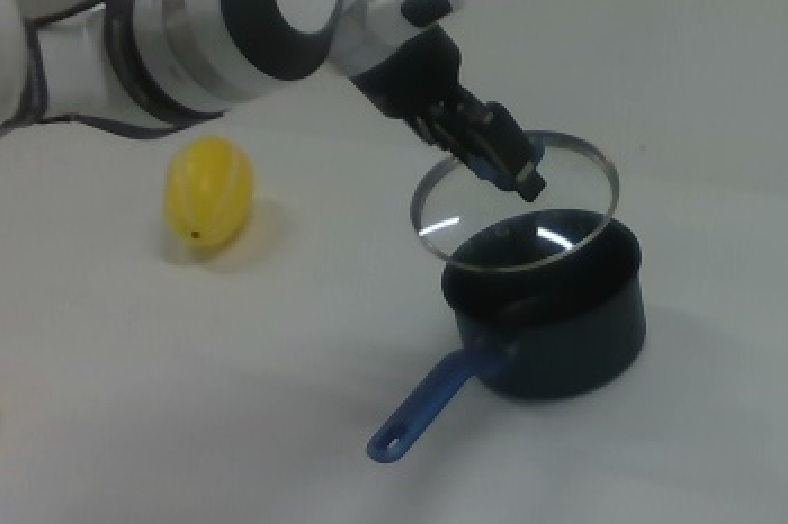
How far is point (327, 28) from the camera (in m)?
0.845
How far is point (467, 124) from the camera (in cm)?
99.2
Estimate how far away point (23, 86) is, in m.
0.669
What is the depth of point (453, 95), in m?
0.980
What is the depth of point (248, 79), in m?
0.825
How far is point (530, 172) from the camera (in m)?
1.036
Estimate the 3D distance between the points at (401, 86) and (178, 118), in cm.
15.9
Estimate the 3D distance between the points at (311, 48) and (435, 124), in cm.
17.8
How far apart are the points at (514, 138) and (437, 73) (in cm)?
7.3
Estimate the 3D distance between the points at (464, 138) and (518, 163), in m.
0.046
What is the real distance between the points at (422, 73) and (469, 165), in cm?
14.0
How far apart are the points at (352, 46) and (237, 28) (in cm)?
13.0
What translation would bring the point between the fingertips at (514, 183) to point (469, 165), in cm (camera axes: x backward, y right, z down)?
-0.4, -3.6, -1.5
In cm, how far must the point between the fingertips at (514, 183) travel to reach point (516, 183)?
4.2
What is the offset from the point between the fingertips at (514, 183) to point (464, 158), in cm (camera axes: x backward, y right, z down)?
0.0, -3.9, -2.0
